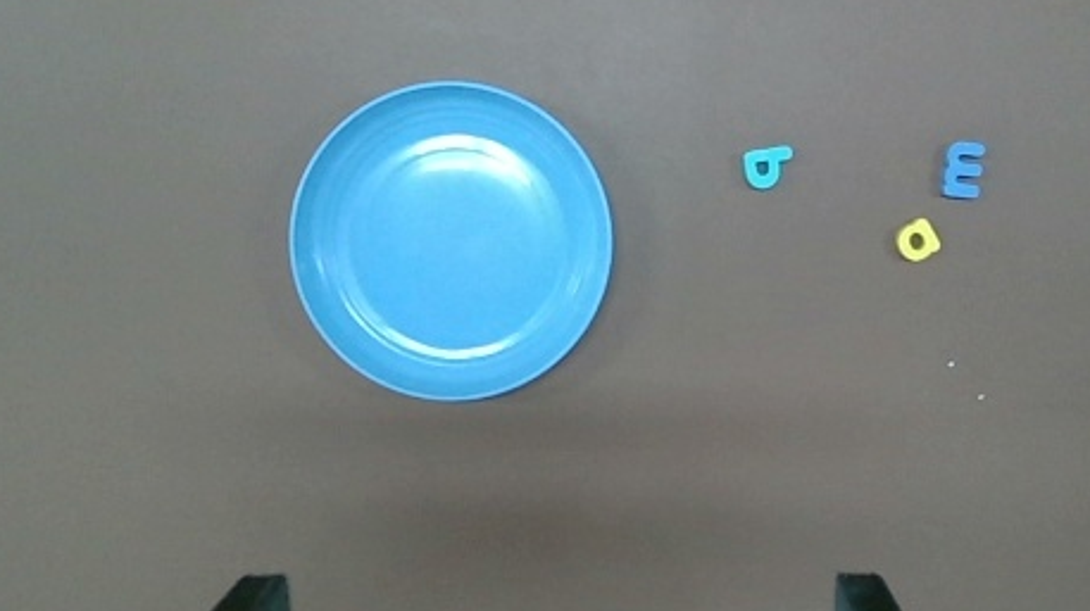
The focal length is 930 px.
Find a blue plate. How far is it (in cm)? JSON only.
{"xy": [450, 234], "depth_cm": 58.5}
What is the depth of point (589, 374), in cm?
60.4
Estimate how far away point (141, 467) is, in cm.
59.3
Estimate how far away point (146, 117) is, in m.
0.58
